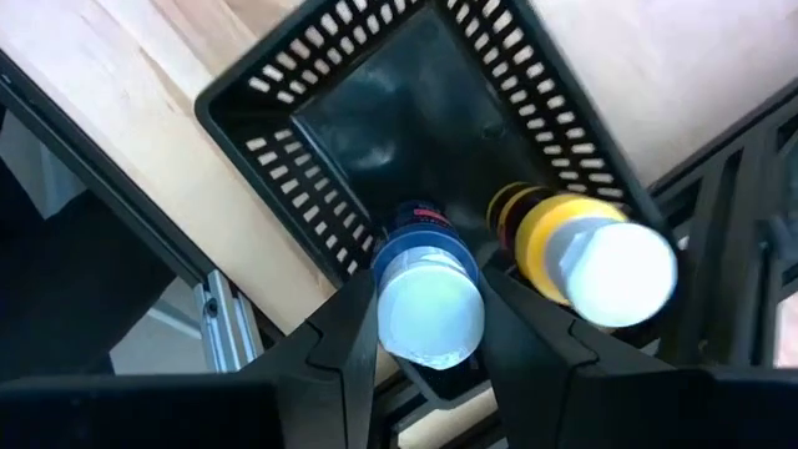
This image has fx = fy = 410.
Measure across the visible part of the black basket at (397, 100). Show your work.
Real size: about 12.5 cm
Edge pixels: (230, 158), (587, 99)
Apparent size = sqrt((587 - 230)^2 + (158 - 99)^2) = 362 px
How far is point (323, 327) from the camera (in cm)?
7.3
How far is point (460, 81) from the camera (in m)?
0.186
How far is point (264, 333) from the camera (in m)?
0.223
